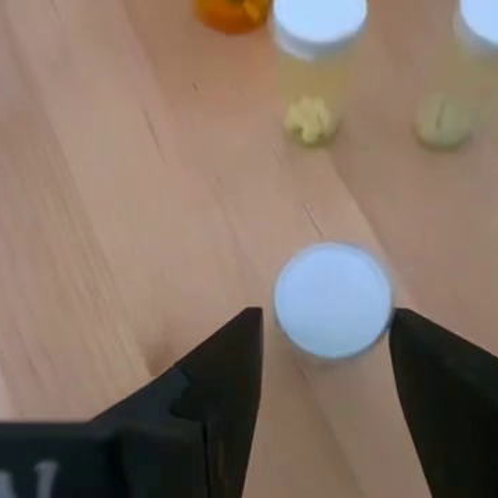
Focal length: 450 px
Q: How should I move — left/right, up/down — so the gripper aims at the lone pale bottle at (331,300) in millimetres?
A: 1 millimeter left / 10 millimeters up
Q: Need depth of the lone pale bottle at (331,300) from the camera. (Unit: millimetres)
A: around 101 millimeters
